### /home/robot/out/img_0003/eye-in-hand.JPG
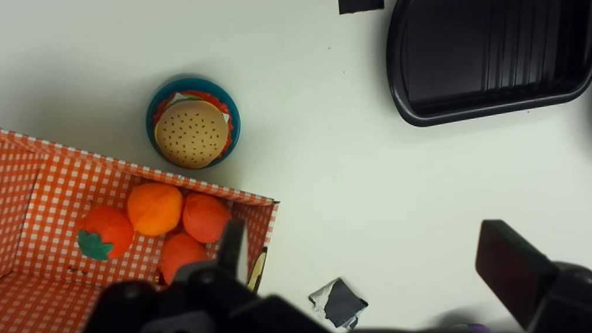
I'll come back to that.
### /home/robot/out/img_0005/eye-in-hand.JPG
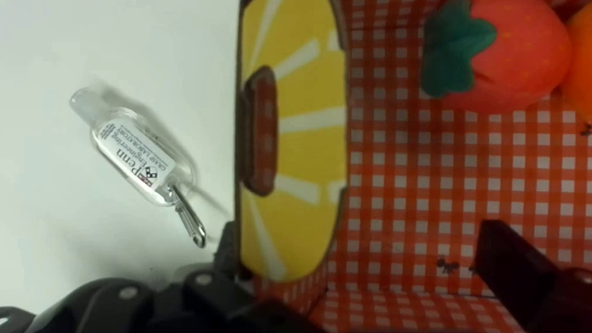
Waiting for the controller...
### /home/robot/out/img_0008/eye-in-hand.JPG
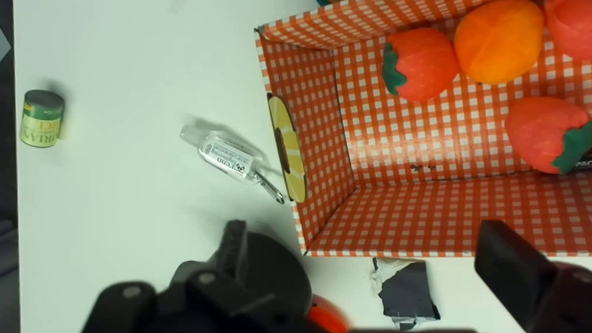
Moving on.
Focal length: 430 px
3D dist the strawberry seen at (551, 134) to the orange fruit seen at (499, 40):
7 centimetres
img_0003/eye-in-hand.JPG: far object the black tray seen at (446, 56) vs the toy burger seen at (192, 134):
the black tray
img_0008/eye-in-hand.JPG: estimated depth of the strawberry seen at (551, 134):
30 centimetres
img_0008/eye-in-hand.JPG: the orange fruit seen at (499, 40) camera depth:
30 centimetres
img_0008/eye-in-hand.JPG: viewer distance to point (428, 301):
42 centimetres
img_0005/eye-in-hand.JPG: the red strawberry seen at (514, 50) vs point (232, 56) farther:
point (232, 56)
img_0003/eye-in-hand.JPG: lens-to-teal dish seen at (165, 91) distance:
45 centimetres
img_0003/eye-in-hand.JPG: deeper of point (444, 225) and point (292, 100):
point (444, 225)
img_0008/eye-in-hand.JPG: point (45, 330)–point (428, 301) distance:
66 centimetres
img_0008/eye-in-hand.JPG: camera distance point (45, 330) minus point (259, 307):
63 centimetres
